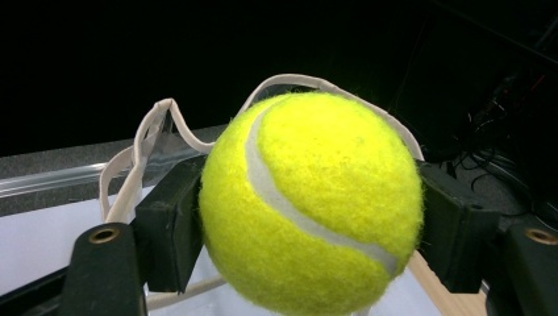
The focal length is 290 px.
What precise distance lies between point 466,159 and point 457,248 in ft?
6.01

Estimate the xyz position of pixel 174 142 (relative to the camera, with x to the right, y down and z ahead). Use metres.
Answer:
(-0.100, -0.015, 0.276)

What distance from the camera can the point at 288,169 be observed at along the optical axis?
6.5 cm

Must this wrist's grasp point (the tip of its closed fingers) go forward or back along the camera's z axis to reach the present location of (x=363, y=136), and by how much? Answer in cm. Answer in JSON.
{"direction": "back", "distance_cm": 4.3}

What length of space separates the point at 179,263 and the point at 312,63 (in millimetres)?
1371

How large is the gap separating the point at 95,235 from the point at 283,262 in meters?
0.04

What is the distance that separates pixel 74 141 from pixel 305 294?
1483mm

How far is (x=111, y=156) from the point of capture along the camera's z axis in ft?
4.53

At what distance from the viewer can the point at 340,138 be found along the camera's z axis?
0.07 metres

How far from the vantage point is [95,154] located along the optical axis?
4.500ft

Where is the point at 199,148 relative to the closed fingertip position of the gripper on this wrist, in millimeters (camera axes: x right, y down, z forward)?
(-75, -17, 127)

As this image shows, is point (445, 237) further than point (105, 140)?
No

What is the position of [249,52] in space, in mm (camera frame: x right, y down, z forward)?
(-119, -447, 1198)

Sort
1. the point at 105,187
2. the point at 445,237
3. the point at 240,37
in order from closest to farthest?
the point at 445,237 → the point at 105,187 → the point at 240,37

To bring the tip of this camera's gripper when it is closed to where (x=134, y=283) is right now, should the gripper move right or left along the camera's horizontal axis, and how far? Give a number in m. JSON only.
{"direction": "left", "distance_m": 0.035}

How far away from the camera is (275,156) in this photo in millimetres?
66

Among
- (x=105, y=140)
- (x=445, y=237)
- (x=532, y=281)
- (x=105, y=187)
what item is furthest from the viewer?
(x=105, y=140)

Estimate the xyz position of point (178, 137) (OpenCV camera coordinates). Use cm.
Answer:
(-9.5, -2.0, 27.3)

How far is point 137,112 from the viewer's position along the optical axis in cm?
124.7

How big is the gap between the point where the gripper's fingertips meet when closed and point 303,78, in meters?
0.20

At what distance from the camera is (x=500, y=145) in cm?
168.7

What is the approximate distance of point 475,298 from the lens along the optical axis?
0.39m

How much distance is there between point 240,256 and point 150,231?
22 mm

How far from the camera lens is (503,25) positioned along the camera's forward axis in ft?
3.62

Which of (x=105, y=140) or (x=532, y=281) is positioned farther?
(x=105, y=140)

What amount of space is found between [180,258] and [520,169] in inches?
77.77

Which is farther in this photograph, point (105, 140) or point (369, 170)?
point (105, 140)
